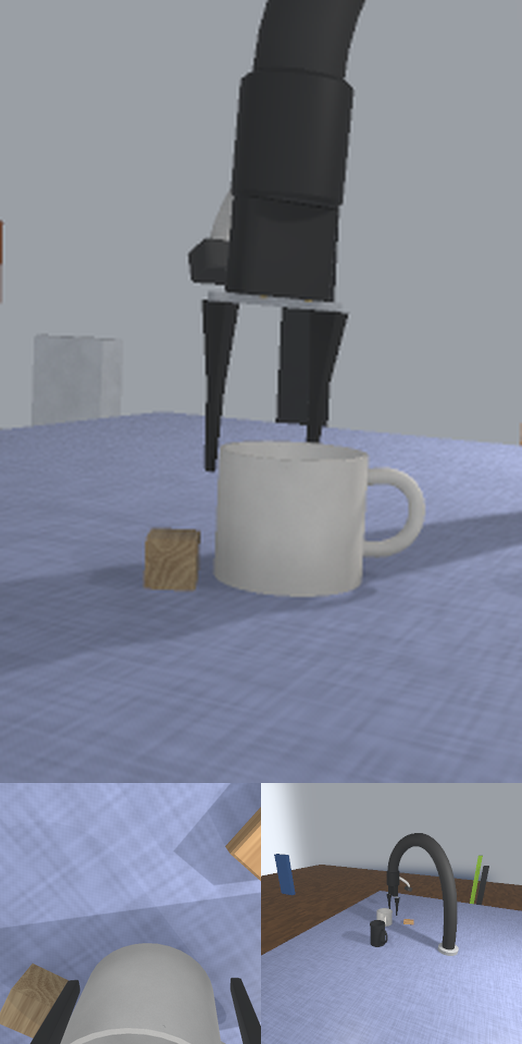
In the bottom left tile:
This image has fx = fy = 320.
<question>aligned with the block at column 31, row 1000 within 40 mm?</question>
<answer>Nope.</answer>
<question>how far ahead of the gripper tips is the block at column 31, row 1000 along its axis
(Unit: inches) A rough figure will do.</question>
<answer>The approach depth from the fingertips to the block at column 31, row 1000 is about 1 in.</answer>
